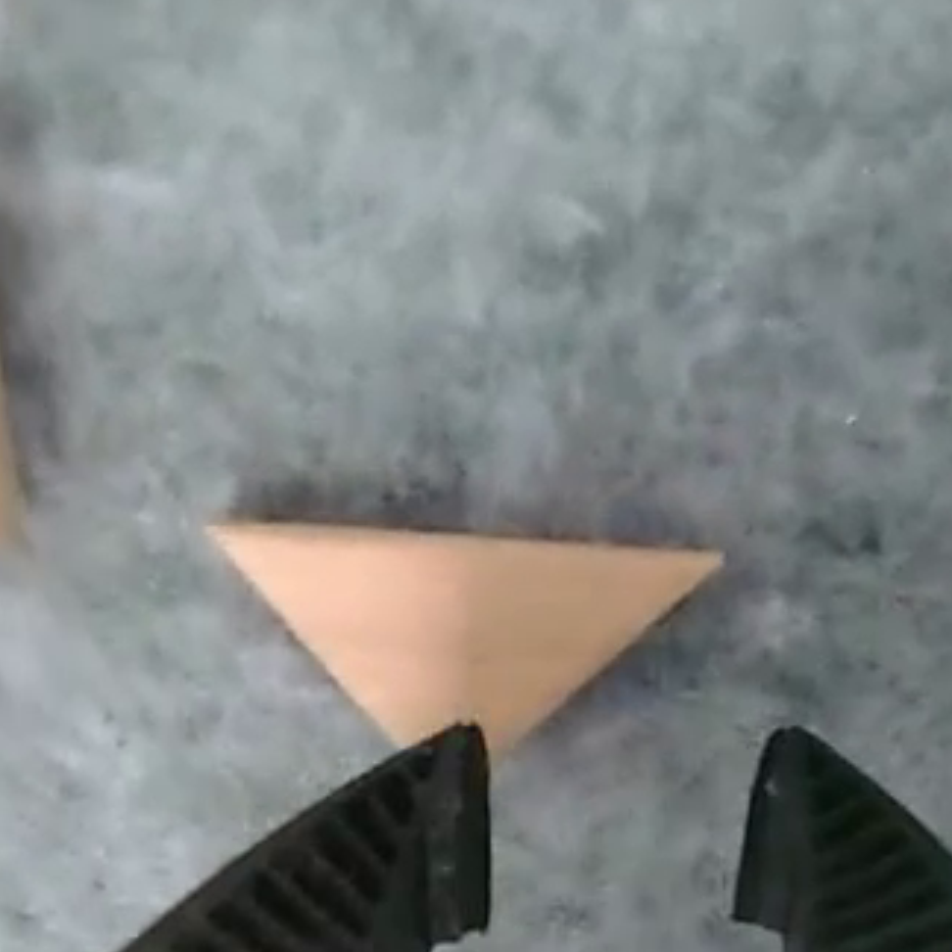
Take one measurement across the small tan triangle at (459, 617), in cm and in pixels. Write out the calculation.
Physical span ≈ 1.8 cm
Endpoints: (452, 724), (465, 536)
Apparent span = √((465 − 452)² + (724 − 536)²) = 188 px
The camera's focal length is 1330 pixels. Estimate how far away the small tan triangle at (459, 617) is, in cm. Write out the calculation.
Distance from the camera = focal length × physical span ÷ apparent span = 1330 × 1.8 ÷ 188 = 12.7 cm
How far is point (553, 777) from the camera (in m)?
0.139
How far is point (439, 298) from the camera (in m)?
0.127
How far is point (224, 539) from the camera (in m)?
0.126
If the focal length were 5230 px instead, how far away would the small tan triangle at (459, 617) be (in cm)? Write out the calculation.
Distance from the camera = focal length × physical span ÷ apparent span = 5230 × 1.8 ÷ 188 = 50.1 cm
